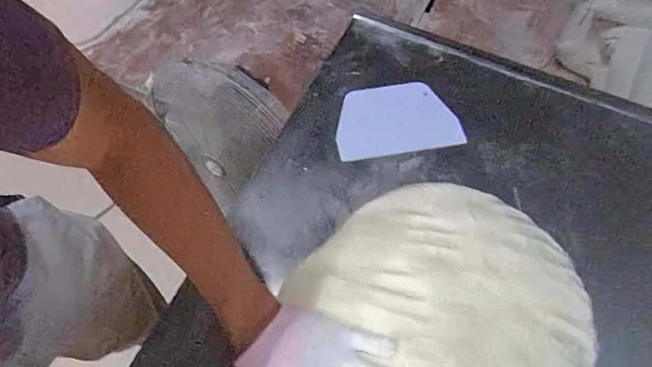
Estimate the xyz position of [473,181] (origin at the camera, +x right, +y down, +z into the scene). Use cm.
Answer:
(21.5, -0.3, 61.6)

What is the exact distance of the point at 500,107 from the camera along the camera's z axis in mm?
674

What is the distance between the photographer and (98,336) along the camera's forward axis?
624 mm

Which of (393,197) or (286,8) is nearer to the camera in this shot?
(393,197)

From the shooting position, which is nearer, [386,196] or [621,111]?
[386,196]

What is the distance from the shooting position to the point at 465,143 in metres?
0.645

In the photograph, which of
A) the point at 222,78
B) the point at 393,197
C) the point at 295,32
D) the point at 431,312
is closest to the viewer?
the point at 431,312

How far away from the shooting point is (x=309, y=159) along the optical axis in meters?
0.638

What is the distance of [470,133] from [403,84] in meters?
0.135

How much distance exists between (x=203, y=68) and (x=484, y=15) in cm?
128.5

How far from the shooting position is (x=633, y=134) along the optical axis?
0.650 m

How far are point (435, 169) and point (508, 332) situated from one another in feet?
0.798

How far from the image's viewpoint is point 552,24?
1.619m

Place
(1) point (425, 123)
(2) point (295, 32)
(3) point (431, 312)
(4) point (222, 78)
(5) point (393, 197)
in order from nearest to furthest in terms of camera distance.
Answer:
(3) point (431, 312) → (5) point (393, 197) → (1) point (425, 123) → (4) point (222, 78) → (2) point (295, 32)

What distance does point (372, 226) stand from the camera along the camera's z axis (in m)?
0.559

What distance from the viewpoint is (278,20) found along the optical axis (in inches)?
67.29

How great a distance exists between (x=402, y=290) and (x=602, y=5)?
1452mm

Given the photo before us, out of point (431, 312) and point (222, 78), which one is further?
point (222, 78)

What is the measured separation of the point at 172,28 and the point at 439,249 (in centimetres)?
155.3

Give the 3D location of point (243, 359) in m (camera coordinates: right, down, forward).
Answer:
(-0.090, 0.193, 0.462)

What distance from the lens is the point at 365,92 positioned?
27.06 inches

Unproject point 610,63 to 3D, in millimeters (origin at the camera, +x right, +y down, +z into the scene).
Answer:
(972, -409, 1442)

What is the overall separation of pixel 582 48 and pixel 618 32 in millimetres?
130
